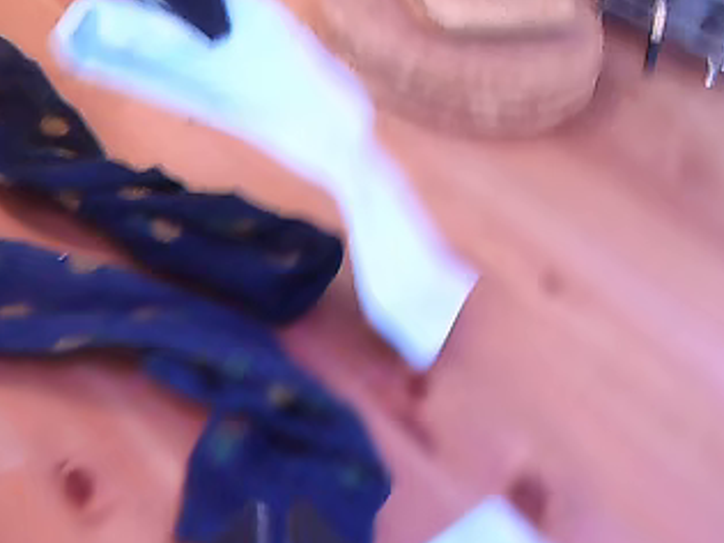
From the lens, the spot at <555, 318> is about 52.5 centimetres away.
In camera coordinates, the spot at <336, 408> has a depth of 40.4 centimetres.
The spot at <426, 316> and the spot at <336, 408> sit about 6.7 centimetres from each other.
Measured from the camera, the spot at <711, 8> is 73.2 centimetres away.
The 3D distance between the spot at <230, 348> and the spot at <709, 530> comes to 21.6 centimetres.
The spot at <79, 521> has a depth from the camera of 38.0 centimetres.
